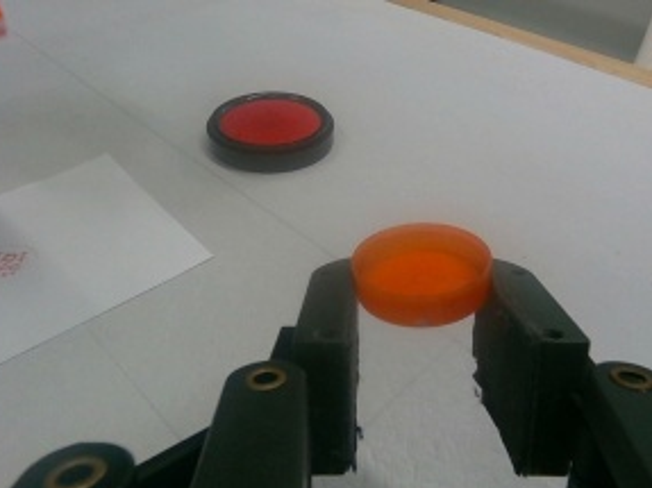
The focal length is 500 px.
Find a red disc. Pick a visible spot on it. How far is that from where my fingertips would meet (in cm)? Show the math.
Where the fingertips would meet: at (413, 300), depth ~ 11.2 cm
Red disc: at (269, 121), depth ~ 27.2 cm
Forward = object depth - fingertip depth = 27.2 - 11.2 = 16.0 cm
Right of the fingertips ~ -6.7 cm
Down from the fingertips ~ -8.9 cm
Total distance = sqrt(forward**2 + right**2 + down**2) = sqrt(16.0**2 + (-6.7)**2 + (-8.9)**2) = 19.5 cm
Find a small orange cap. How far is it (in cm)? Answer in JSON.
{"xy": [419, 262], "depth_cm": 10.0}
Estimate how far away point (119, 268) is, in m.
0.201
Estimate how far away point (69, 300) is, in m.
0.188
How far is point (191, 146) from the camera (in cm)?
27.1
